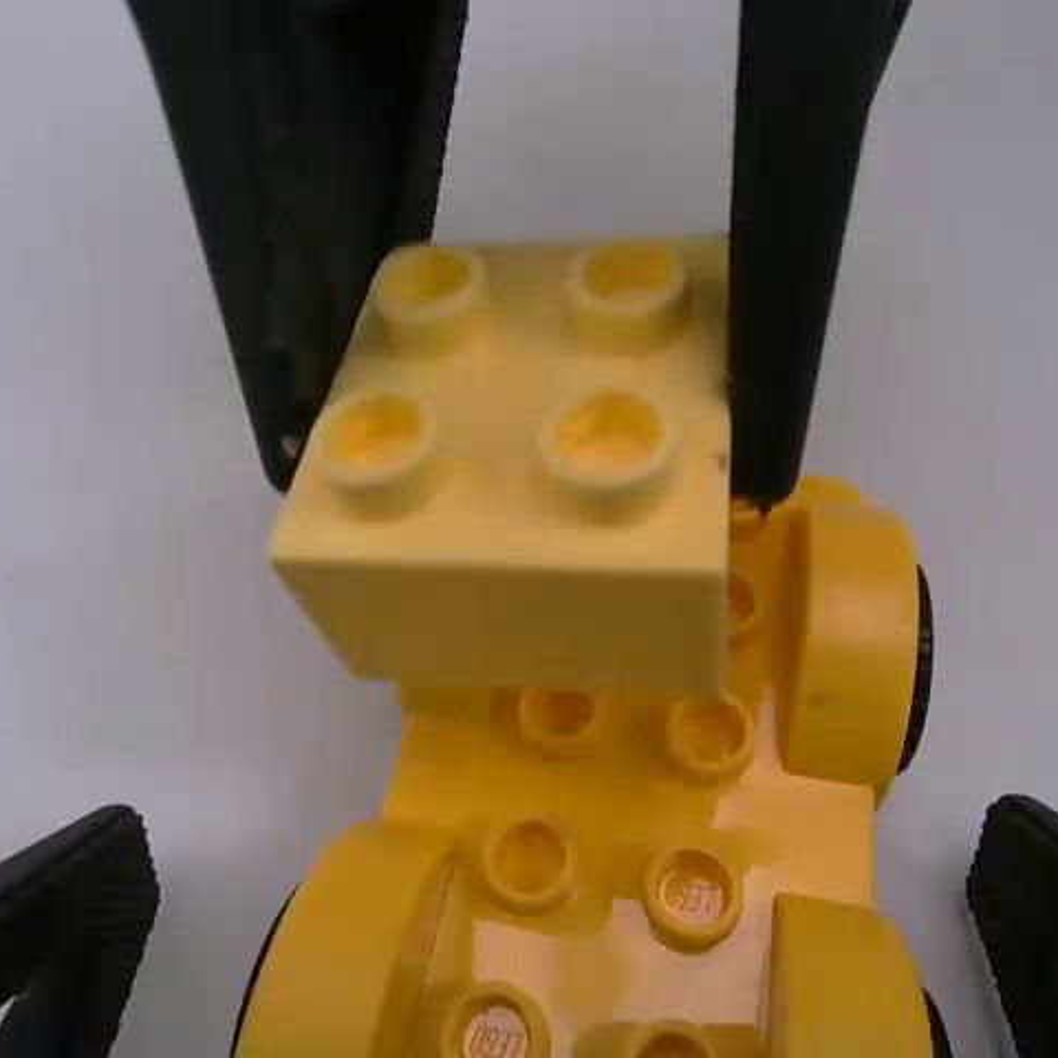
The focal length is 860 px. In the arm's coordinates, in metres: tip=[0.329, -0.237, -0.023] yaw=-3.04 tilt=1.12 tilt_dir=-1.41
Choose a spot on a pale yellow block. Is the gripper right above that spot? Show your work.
Pale yellow block: at (499, 627)
Spot straight below the gripper: (565, 849)
Error right in the image ≈ -0.001 m
Error up in the image ≈ 0.003 m
Image right, in the arm's axes = (cos(yaw), sin(yaw)) = (cos(-3.04), sin(-3.04)) = (-0.995, -0.101)
Image up, in the arm's axes = (-sin(yaw), cos(yaw)) = (0.101, -0.995)
Move = error right · image right + error up · image up = -0.001 · (-0.995, -0.101) + 0.003 · (0.101, -0.995) = (0.001, -0.003) m
Target = tip + move = (0.329, -0.237) + (0.001, -0.003) = (0.330, -0.240) m
Distance to move = √(0.001² + (-0.003)²) = 0.003 m
Lined up (within 0.02 m)? 0.003 < 0.02, so yes
